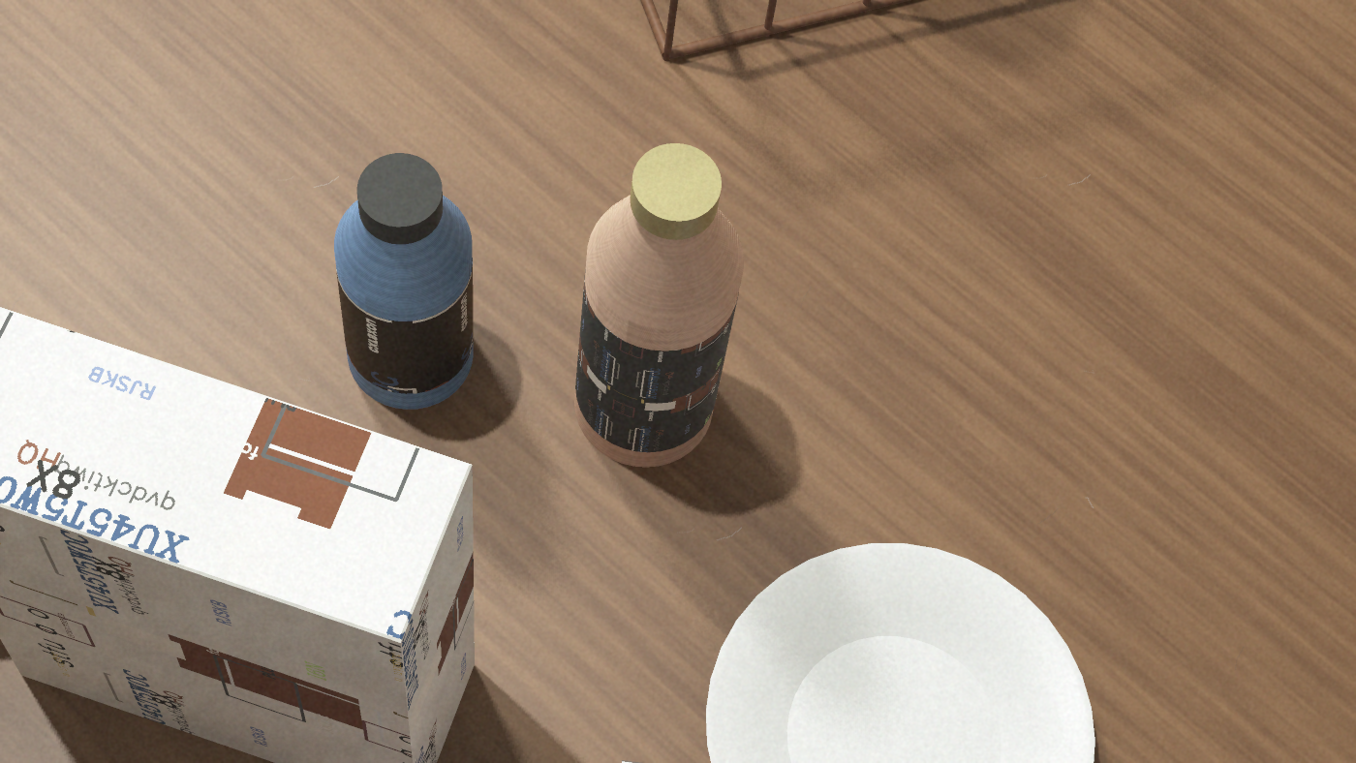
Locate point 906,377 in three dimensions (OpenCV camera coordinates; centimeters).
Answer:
(9.3, -0.2, 95.4)

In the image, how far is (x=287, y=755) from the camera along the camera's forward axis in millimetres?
850

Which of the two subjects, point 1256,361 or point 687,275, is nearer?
point 687,275

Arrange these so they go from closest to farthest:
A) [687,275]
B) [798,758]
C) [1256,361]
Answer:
[687,275]
[798,758]
[1256,361]

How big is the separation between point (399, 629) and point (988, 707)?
0.958 ft

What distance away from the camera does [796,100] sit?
1007 mm

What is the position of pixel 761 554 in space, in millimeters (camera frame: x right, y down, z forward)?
(33, 68, 916)

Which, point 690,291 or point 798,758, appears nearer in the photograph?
point 690,291

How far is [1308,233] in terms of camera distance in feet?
3.27

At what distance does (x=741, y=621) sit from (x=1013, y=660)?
4.19 inches

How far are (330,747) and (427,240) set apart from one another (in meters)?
0.18

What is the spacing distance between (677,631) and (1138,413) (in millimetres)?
214

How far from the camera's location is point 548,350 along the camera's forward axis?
3.107 ft

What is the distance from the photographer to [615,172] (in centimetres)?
98.4

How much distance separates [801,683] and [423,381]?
0.615ft

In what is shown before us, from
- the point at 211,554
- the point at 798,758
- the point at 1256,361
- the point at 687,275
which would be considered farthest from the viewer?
the point at 1256,361

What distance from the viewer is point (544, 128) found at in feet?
3.25

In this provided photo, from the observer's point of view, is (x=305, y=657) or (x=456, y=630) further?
(x=456, y=630)

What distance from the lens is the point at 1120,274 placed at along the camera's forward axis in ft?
3.22

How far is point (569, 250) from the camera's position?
96.7cm

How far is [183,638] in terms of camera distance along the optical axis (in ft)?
2.48

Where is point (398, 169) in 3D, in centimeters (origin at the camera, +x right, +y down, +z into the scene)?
(-9.9, -7.5, 82.6)

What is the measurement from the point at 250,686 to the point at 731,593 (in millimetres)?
208
